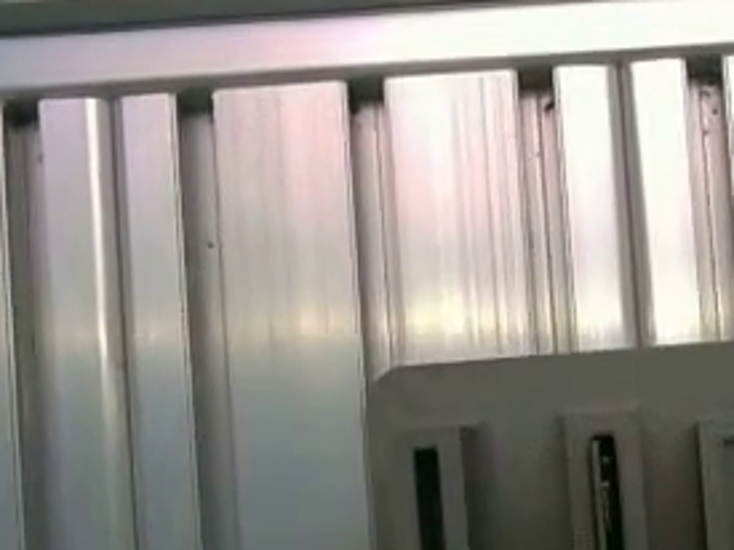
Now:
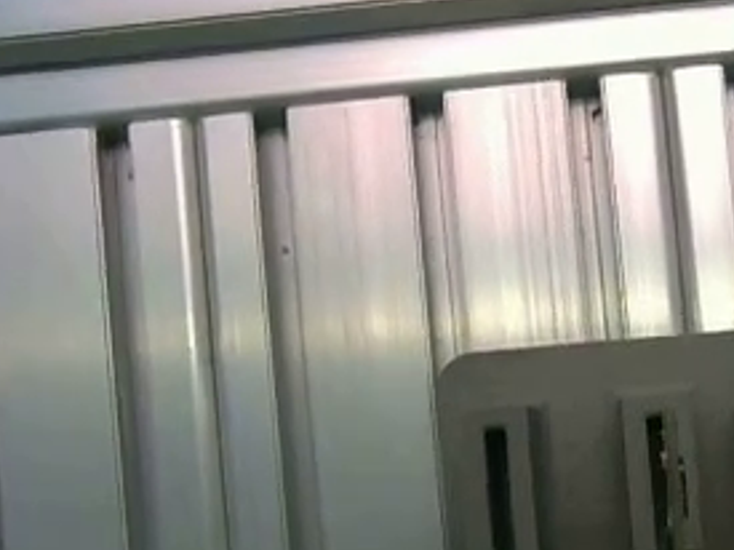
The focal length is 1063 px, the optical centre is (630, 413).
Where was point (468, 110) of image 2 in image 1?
[411, 100]
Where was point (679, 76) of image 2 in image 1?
[638, 69]
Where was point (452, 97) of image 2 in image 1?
[394, 85]
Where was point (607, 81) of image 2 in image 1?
[561, 73]
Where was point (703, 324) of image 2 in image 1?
[657, 337]
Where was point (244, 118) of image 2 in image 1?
[167, 100]
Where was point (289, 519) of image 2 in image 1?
[206, 535]
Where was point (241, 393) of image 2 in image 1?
[155, 400]
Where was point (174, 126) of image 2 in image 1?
[90, 106]
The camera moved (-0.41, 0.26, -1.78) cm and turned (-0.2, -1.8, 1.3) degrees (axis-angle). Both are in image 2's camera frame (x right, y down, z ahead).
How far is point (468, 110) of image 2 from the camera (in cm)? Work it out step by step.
Same point in image 1: (411, 100)
Lens distortion: small
Without the rotation = (411, 100) rotated by (0.2, 1.8, -1.3) degrees = (438, 103)
Disparity in x = 438 − 468 = -30 px
Pixels from centre = 438 − 630 = -192 px
Depth = (focal length × move right − pixels from centre × move ahead) / disparity = (1063 × (-0.41) − (-192) × (-1.78)) / (-30) = (-435.83 − 341.76) / (-30) = -777.59 / (-30) = 25.9 cm
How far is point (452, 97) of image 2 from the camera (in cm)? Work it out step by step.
Same point in image 1: (394, 85)
Lens distortion: small
Without the rotation = (394, 85) rotated by (0.2, 1.8, -1.3) degrees = (421, 88)
Disparity in x = 421 − 452 = -31 px
Pixels from centre = 421 − 630 = -209 px
Depth = (focal length × move right − pixels from centre × move ahead) / disparity = (1063 × (-0.41) − (-209) × (-1.78)) / (-31) = (-435.83 − 372.02) / (-31) = -807.85 / (-31) = 26.1 cm
